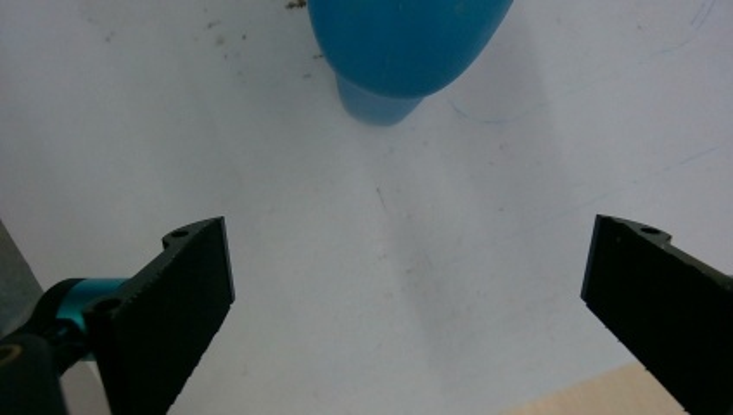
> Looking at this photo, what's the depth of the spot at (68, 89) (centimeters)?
Approximately 23.4 cm.
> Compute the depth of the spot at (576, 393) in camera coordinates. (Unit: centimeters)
Approximately 27.3 cm.
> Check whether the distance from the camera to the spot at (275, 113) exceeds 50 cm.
No.
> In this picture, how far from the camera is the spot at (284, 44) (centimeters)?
Approximately 23.1 cm.
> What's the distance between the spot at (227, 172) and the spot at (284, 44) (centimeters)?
Approximately 8.8 cm.
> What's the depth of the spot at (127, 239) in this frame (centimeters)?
Approximately 25.0 cm.
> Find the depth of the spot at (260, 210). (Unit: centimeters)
Approximately 24.8 cm.
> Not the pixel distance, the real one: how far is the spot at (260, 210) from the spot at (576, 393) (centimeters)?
Approximately 26.3 cm.
